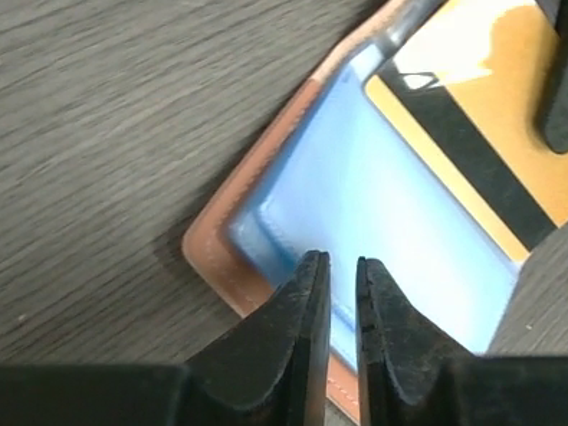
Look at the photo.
how far the surface at x=179, y=206 from the surface at x=462, y=318
Use inches. Number only.
=> 3.7
Which is the closer of the two, the surface at x=179, y=206 or the surface at x=473, y=163?
=> surface at x=179, y=206
Can you see whether the surface at x=301, y=346 or the surface at x=315, y=88 is farther from the camera?
=> surface at x=315, y=88
With the surface at x=150, y=284 as zero, what's the depth of the surface at x=406, y=78 (inches)? Number only.
=> 1.0
What's the length of the vector from the surface at x=473, y=163 to the surface at x=315, y=88 (inches)? Number only.
=> 2.2
Depth estimate for the surface at x=462, y=318, please. Use inches. Number only.
=> 7.3
